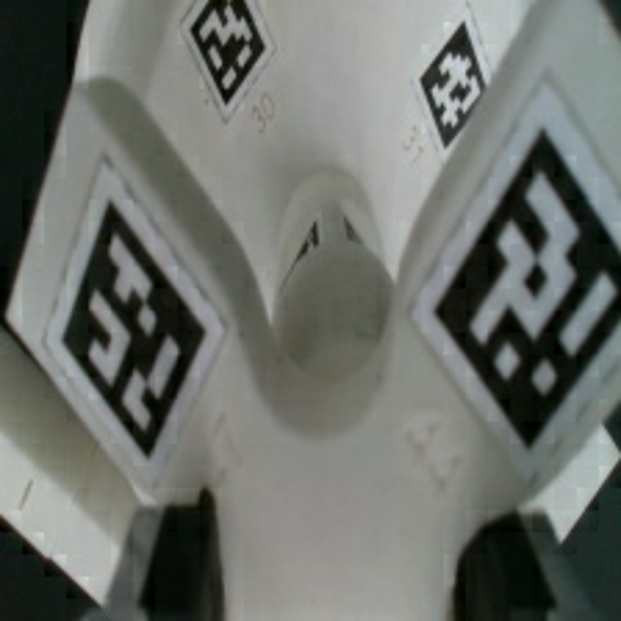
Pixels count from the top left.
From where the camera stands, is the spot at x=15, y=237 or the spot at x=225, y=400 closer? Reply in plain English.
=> Going with the spot at x=225, y=400.
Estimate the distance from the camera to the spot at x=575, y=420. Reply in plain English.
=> Roughly 2.7 in from the viewpoint.
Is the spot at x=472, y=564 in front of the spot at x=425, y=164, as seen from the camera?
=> Yes.
